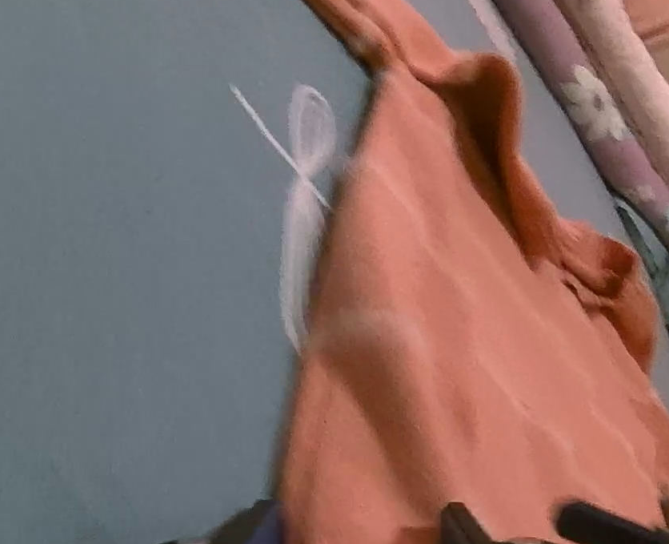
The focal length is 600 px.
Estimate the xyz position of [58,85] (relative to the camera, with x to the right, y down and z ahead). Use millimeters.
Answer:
(-82, -59, 161)

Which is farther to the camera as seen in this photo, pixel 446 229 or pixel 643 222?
pixel 643 222

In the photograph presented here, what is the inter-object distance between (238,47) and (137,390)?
15.9cm

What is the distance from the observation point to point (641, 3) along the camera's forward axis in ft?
6.70

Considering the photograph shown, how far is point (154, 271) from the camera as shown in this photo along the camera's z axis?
0.16 metres

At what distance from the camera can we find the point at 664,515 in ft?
1.66

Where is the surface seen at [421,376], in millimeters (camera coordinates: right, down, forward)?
(28, 33, 189)

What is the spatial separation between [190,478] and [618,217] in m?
1.06

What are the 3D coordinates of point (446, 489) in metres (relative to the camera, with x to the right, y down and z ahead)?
(0.034, 0.065, 0.171)

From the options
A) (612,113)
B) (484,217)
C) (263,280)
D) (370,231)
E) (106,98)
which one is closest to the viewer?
(106,98)

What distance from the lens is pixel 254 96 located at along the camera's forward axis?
23.5cm

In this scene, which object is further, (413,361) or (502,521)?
(502,521)

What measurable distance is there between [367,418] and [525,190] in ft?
0.91

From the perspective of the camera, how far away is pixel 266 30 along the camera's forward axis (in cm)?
26.4

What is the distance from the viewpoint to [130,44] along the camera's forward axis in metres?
0.19

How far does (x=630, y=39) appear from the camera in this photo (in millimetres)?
908

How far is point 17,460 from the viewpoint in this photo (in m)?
0.11

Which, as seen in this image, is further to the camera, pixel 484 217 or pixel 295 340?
pixel 484 217

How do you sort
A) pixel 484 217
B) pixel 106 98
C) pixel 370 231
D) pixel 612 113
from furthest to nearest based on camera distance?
pixel 612 113
pixel 484 217
pixel 370 231
pixel 106 98

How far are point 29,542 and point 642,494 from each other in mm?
496

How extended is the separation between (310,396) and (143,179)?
84 mm

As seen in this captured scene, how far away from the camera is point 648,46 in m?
2.12

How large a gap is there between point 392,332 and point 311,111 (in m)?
0.12
